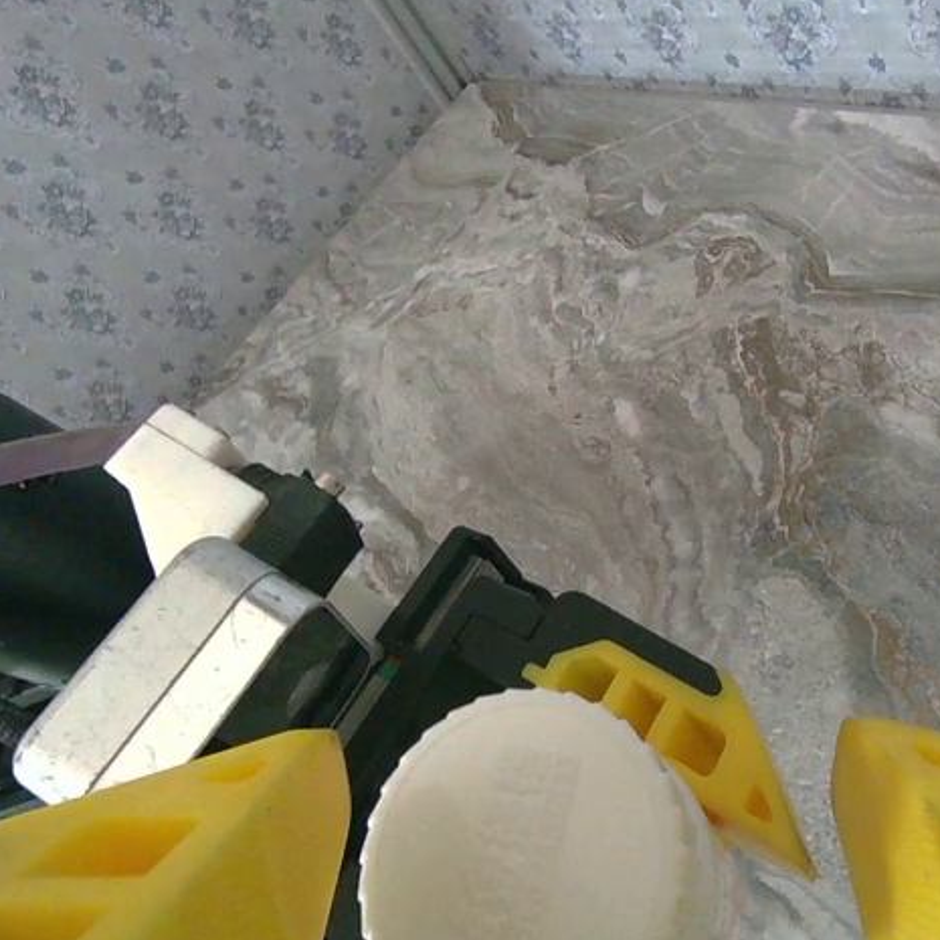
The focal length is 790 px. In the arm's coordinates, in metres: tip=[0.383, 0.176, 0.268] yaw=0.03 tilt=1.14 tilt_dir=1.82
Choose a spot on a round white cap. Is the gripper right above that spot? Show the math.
Round white cap: at (530, 825)
Spot straight below the gripper: (589, 760)
Gap right in the image ≈ -0.006 m
Gap up in the image ≈ -0.008 m
Image right, in the arm's axes = (cos(yaw), sin(yaw)) = (cos(0.03), sin(0.03)) = (1.000, 0.030)
Image up, in the arm's axes = (-sin(yaw), cos(yaw)) = (-0.030, 1.000)
Move = gap right * image right + gap up * image up = -0.006 * (1.000, 0.030) + (-0.008) * (-0.030, 1.000) = (-0.006, -0.008) m
New position = tip + move = (0.383, 0.176) + (-0.006, -0.008) = (0.377, 0.168) m
Distance to move = sqrt((-0.006)^2 + (-0.008)^2) = 0.010 m
Lined up (within 0.02 m)? 0.010 < 0.02, so yes
